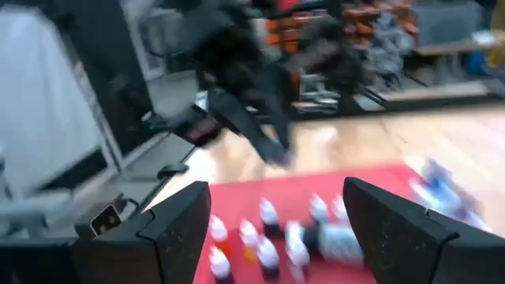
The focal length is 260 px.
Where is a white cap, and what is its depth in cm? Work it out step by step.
Pixel: (218, 229)
Edge pixels: (216, 216), (220, 239)
Span in the image = √((220 − 216)² + (239 − 216)²) = 23 px
Real span ≈ 2.6 cm
Distance from the camera = focal length × real span / span in the image = 260 × 2.6 / 23 = 29.4 cm
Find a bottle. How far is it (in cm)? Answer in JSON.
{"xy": [219, 263], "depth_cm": 23.7}
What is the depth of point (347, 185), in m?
0.103
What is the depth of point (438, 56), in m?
1.951
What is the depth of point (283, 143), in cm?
20.5
